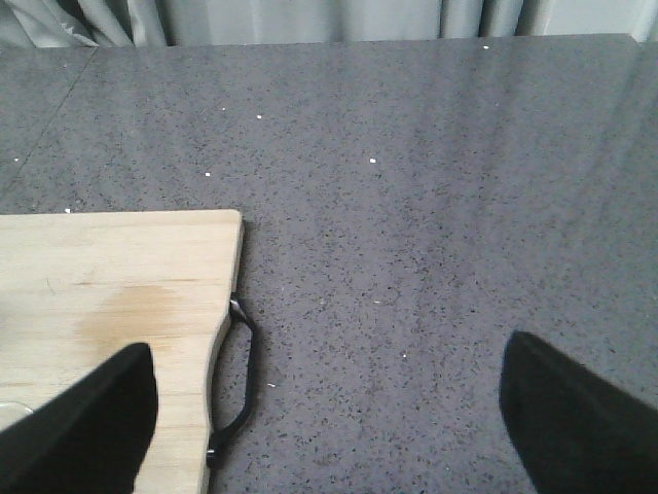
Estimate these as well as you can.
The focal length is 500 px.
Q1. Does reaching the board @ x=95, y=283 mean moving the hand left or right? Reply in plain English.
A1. Compared with the jaws, the board @ x=95, y=283 is off to the left.

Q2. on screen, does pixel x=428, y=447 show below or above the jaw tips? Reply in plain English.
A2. Pixel x=428, y=447 appears below the jaw tips in the photo.

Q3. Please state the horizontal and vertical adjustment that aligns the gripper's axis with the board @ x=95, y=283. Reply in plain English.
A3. Aligning the claw with the board @ x=95, y=283 in the gripper frame takes 0.162 meters left and 0.083 meters down.

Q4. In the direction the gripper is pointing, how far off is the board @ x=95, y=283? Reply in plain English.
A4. The forward distance from the fingertips along the tool axis to the board @ x=95, y=283 is 0.222 meters.

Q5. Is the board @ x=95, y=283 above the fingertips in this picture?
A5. Yes.

